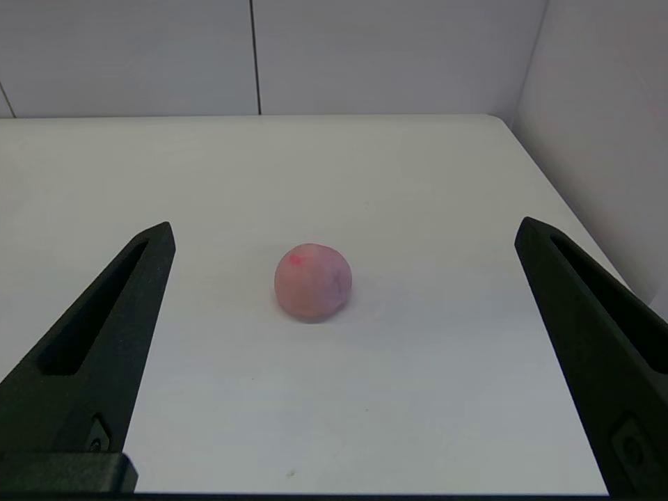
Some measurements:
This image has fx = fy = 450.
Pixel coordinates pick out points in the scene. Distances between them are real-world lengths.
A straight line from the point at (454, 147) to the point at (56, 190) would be 0.487 metres long.
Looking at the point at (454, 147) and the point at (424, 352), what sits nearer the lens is the point at (424, 352).
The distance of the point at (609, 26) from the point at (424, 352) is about 0.398 metres.
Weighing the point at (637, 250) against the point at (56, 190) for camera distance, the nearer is the point at (637, 250).
